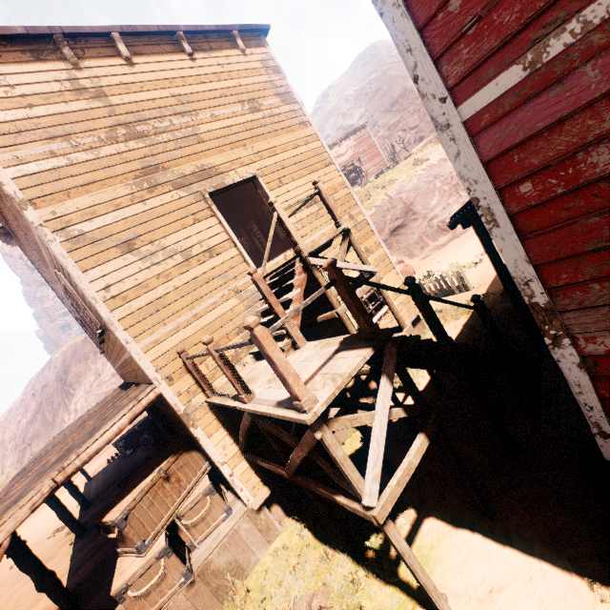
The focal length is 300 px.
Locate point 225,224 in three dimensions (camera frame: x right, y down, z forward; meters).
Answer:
(-1.90, -1.92, 7.29)

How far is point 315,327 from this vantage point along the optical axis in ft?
27.0

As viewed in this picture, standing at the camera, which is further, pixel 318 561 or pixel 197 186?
pixel 197 186

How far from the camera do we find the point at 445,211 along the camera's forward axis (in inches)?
908

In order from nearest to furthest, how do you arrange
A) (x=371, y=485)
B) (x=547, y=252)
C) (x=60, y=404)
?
(x=547, y=252) → (x=371, y=485) → (x=60, y=404)

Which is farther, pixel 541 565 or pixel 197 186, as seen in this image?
pixel 197 186

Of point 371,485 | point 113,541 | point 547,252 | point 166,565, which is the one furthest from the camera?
point 113,541

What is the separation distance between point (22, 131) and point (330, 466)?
25.5ft

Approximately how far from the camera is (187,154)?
7238 millimetres

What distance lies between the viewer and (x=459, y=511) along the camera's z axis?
193 inches

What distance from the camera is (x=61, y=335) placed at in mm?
70062

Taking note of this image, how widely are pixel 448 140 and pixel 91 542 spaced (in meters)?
13.1

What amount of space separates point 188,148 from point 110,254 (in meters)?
3.25

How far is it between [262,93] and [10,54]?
5546 millimetres

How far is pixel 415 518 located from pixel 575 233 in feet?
17.0

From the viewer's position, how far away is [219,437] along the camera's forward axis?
6.35m

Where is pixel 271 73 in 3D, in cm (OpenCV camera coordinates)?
(-103, -702, 926)

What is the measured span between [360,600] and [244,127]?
33.9 ft

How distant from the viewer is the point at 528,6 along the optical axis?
169cm

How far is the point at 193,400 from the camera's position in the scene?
622cm

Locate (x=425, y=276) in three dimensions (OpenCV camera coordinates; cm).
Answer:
(646, -151, 1634)

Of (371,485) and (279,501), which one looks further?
(279,501)

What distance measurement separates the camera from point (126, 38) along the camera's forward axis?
6.99 m
